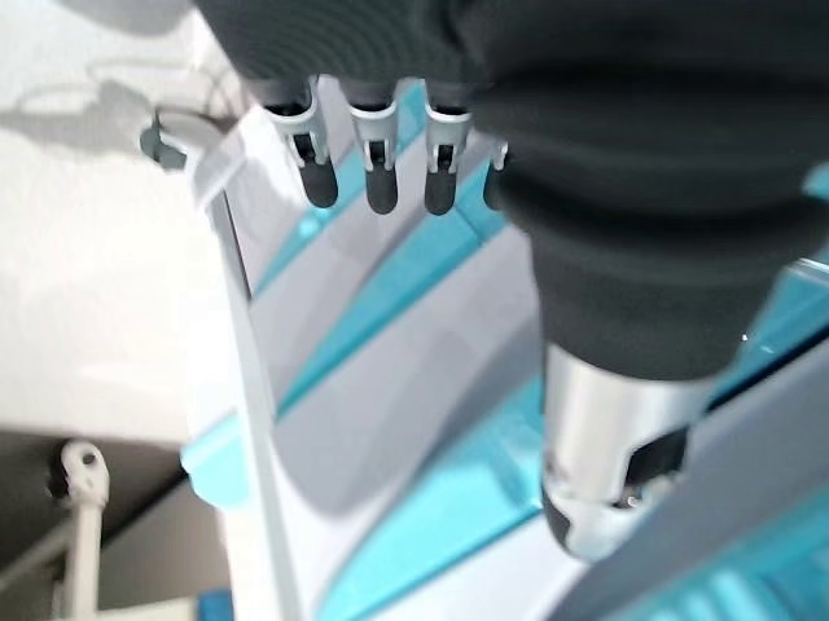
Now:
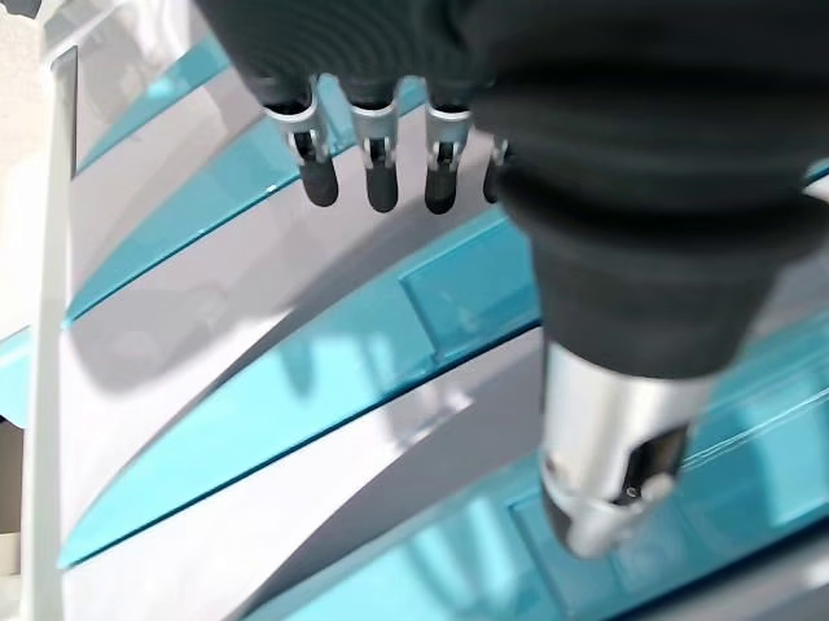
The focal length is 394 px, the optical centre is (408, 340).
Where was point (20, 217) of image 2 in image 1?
[211, 342]
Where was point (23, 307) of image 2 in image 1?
[234, 419]
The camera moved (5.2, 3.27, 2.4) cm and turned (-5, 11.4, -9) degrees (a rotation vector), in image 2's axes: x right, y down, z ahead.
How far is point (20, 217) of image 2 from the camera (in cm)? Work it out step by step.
In image 1: (211, 342)
Lens distortion: small
Corrected for the turn = (211, 342) rotated by (5, -11.4, 9) degrees = (104, 263)
Parallax in x = 104 − 20 = 84 px
Pixels from centre = 104 − 408 = -304 px
Depth = (focal length × move right − pixels from centre × move ahead) ÷ parallax = (394 × 5.2 − (-304) × 2.4) ÷ 84 = (2048.8 − (-729.6)) ÷ 84 = 2778.4 ÷ 84 = 33.1 cm
